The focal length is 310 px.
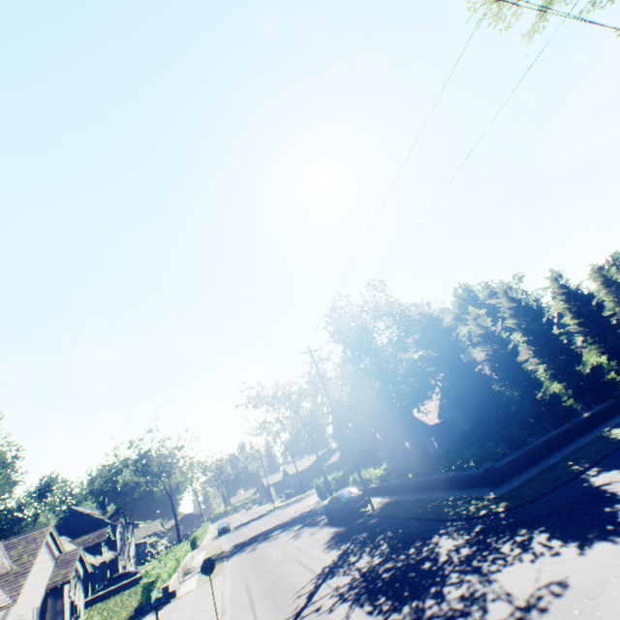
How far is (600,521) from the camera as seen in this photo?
7988 millimetres

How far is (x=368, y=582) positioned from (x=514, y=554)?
4.73 metres

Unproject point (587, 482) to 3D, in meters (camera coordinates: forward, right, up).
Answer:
(10.77, 9.64, -6.01)

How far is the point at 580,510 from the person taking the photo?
899 centimetres

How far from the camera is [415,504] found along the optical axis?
17266mm

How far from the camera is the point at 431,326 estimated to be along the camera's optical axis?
64.8ft

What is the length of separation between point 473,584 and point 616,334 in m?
24.9

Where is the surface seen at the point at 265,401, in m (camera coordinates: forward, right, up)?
(45.88, -6.52, -13.55)

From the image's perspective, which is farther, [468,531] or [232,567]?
[232,567]

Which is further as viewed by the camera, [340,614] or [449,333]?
[449,333]

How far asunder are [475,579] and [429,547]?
3.46 meters

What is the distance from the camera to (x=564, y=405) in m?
18.6

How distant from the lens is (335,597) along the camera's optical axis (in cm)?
1014

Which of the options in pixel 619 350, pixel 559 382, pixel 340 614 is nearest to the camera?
pixel 340 614

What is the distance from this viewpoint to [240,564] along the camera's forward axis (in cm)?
2144

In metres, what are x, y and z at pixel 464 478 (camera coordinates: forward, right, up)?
(16.23, 8.09, -8.80)

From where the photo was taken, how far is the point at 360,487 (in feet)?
92.1

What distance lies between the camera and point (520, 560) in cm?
777

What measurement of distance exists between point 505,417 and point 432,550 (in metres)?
9.62

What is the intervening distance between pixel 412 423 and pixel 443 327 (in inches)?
372

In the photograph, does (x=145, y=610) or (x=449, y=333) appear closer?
(x=145, y=610)

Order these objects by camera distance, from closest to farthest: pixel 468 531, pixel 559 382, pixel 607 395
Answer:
pixel 468 531, pixel 607 395, pixel 559 382

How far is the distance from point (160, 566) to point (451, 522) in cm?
1973
